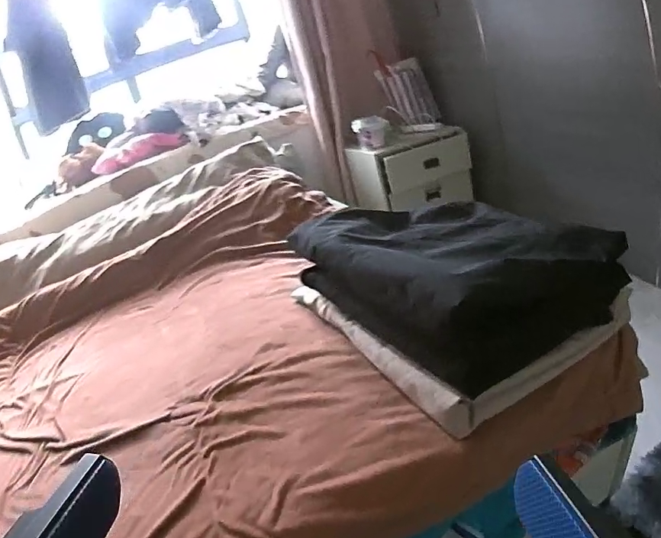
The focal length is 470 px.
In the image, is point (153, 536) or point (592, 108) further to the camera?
point (592, 108)

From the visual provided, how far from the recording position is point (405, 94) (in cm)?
209.7

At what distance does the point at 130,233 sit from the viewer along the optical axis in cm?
122.9

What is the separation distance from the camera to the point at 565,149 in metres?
1.666

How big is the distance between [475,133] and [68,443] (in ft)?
6.494

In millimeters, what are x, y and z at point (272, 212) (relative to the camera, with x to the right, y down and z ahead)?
(-149, -145, 1225)

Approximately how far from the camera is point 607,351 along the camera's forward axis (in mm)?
507

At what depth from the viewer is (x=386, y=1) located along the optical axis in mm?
2117

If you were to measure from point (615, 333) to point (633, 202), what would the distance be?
1.271m

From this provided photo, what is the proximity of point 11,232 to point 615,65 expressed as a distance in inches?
91.45

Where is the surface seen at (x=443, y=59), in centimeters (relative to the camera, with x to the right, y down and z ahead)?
(51.0, -95.5, 200.6)

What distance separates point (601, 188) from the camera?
158.8 centimetres

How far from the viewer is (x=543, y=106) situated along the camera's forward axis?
166.8 cm

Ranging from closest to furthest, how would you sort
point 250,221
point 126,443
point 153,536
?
point 153,536 → point 126,443 → point 250,221

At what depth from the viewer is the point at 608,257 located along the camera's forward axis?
1.549ft

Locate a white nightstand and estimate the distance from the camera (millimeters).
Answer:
(416, 174), 1947 millimeters

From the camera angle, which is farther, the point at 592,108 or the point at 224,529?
the point at 592,108

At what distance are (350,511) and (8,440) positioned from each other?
565 mm
